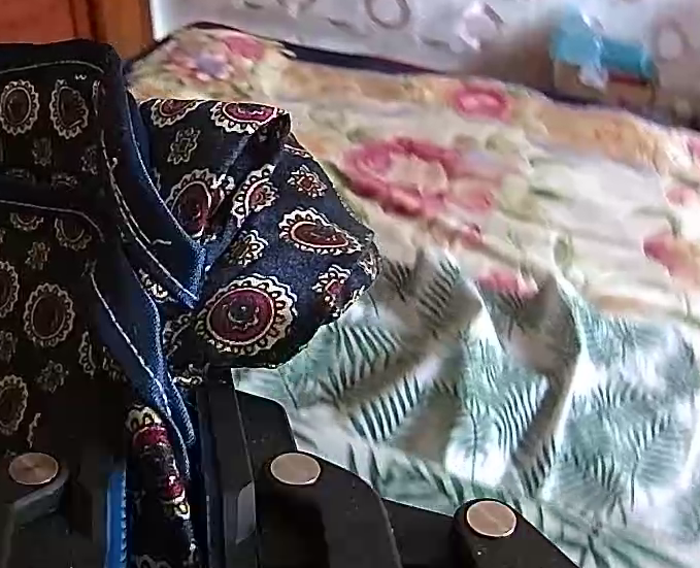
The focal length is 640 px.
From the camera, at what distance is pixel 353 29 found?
6.372 ft

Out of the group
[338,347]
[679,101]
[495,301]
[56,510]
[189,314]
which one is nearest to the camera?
[56,510]

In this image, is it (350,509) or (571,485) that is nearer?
(350,509)

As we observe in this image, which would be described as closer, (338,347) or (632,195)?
(338,347)

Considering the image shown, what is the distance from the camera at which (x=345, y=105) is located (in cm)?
115.9

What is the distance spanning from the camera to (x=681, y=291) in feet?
2.624

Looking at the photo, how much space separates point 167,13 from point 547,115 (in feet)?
5.110

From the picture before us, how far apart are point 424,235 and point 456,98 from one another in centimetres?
46.7

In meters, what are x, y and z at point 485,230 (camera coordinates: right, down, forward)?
(0.192, -0.069, 0.882)

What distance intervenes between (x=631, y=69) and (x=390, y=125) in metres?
0.911

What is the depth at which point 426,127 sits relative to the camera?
111.3 cm

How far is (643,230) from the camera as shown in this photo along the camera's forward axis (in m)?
0.909

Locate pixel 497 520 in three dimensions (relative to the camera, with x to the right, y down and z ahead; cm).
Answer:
(2.2, 3.2, 8.2)

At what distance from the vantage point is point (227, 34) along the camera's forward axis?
133.5 cm

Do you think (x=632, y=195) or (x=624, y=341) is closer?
(x=624, y=341)

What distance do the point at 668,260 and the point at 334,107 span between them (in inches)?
25.80

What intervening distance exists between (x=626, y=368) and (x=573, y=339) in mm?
74

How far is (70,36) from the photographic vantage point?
112.3cm

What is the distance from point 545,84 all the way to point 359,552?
6.440 ft

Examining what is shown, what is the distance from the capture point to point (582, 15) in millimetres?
1692

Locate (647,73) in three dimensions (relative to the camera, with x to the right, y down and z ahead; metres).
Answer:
(0.864, -0.522, 1.568)

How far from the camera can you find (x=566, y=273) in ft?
2.680

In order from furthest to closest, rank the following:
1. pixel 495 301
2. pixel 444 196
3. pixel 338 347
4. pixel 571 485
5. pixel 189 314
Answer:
pixel 444 196 > pixel 495 301 > pixel 338 347 > pixel 571 485 > pixel 189 314
